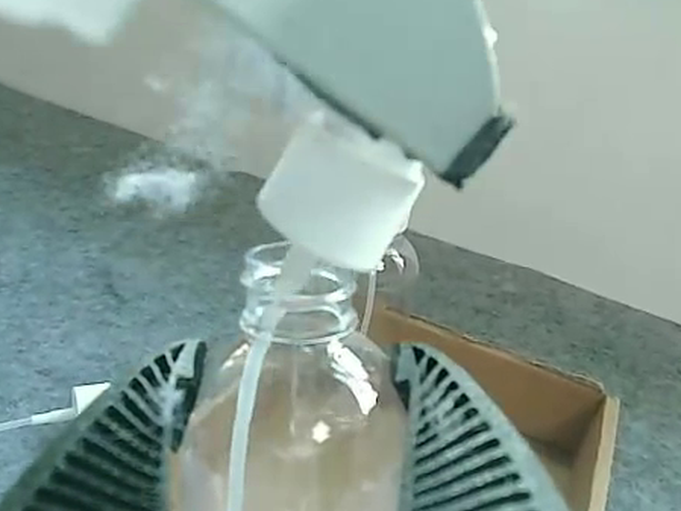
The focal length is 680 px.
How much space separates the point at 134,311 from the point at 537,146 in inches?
10.62

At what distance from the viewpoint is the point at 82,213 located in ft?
1.519

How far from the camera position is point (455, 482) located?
0.092 meters

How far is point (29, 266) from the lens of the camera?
1.319 feet

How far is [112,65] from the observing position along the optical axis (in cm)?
57.7

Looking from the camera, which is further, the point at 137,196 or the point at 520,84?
the point at 137,196

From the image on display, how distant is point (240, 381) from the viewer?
0.114 metres

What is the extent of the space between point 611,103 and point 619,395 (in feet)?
0.559

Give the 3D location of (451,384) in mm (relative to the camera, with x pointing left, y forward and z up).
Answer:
(-17, 109, -20)

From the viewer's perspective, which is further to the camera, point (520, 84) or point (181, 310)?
point (520, 84)

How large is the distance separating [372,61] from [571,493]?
0.271 m

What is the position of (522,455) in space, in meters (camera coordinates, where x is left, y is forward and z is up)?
(-0.024, 0.093, -0.026)

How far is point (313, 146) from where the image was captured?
0.098 meters

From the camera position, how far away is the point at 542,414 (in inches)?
12.82

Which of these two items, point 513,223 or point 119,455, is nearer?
point 119,455

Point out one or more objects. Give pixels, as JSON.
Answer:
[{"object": "clear round-shouldered bottle", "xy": [281, 463]}]

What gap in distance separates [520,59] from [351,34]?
384 millimetres

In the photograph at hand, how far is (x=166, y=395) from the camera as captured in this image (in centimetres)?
10.6
